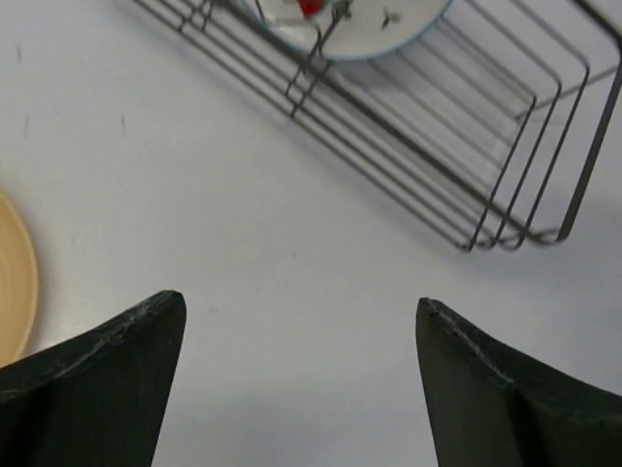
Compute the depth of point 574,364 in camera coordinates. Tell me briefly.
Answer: Close to 485 mm.
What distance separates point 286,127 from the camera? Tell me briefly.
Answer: Close to 443 mm.
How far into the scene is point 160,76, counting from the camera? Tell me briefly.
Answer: Depth: 414 mm.
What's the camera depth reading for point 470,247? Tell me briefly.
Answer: 468 mm or so.
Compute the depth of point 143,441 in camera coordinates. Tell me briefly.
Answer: 117 mm.
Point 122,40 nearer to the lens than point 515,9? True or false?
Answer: True
